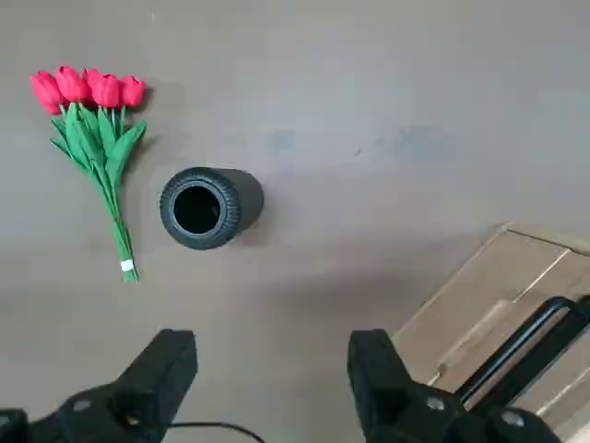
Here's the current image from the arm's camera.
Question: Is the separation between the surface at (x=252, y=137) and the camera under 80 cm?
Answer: yes

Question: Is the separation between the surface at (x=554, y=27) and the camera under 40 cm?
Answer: no

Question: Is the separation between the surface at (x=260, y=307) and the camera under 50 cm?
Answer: no

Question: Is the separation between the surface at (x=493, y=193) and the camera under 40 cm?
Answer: no

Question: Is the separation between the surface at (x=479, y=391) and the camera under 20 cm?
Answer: no

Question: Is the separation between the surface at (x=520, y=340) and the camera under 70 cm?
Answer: yes

